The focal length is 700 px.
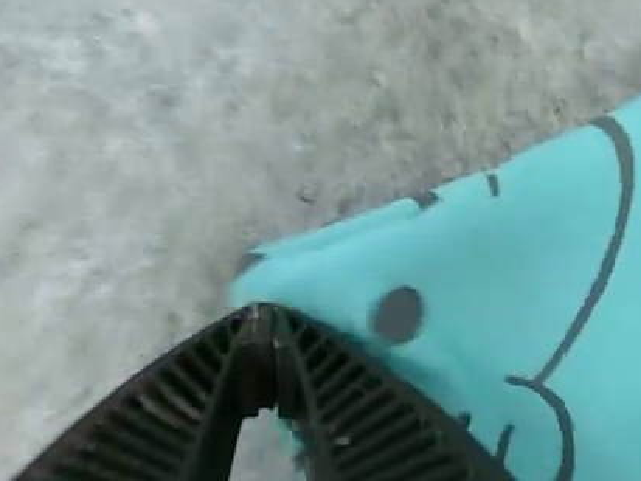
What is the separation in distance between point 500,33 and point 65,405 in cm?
11.9

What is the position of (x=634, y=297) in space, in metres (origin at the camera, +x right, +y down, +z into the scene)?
(0.058, 0.010, 0.134)

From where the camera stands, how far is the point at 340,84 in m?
0.150

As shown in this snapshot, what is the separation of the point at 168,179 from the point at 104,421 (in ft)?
0.199

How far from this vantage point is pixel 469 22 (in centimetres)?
15.5

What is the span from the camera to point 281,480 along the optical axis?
14.0 cm

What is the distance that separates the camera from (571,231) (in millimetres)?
135

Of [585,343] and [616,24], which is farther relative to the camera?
[616,24]

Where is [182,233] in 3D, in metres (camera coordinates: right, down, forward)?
(-0.028, -0.001, 0.143)

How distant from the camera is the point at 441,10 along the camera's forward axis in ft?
0.507

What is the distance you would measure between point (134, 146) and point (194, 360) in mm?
54

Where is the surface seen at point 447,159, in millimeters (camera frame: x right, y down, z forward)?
(27, -17, 151)

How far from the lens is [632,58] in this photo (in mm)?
158

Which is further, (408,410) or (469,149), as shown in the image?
(469,149)

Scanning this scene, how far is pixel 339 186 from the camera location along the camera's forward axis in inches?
5.81

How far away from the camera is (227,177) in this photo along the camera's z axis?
14.5 cm

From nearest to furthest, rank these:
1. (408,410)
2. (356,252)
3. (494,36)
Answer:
(408,410) < (356,252) < (494,36)

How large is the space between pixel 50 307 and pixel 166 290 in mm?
23

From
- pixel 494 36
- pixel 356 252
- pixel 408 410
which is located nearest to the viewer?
pixel 408 410

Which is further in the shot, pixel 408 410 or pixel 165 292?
pixel 165 292

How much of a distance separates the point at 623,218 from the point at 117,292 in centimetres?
9.8

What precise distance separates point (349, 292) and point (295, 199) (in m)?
0.024

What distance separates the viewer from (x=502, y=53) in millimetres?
155
